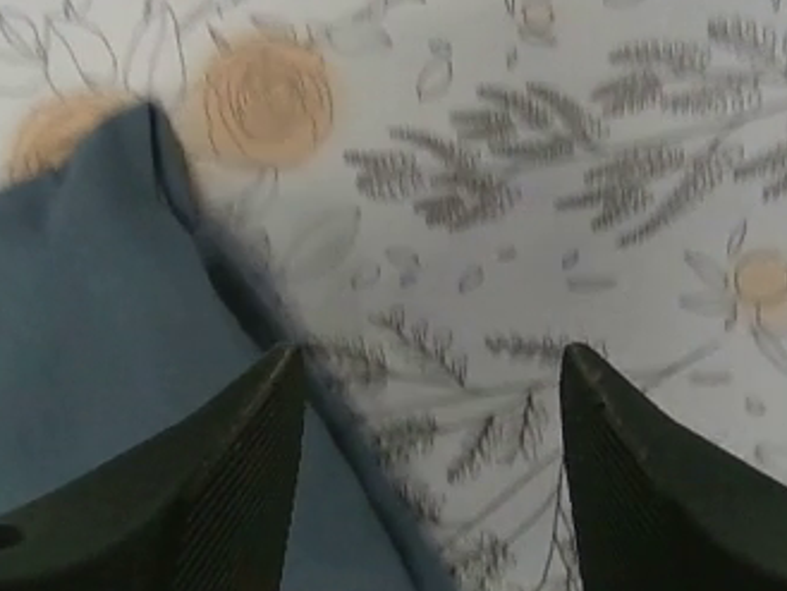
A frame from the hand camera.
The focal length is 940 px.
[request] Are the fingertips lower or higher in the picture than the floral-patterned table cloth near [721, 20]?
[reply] Lower
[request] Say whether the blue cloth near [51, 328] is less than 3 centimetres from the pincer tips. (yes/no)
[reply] No
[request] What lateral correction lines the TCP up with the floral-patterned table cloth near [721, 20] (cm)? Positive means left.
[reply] -5.4
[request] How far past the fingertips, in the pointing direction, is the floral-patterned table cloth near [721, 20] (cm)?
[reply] 6.4
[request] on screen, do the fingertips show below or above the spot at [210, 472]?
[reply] Above
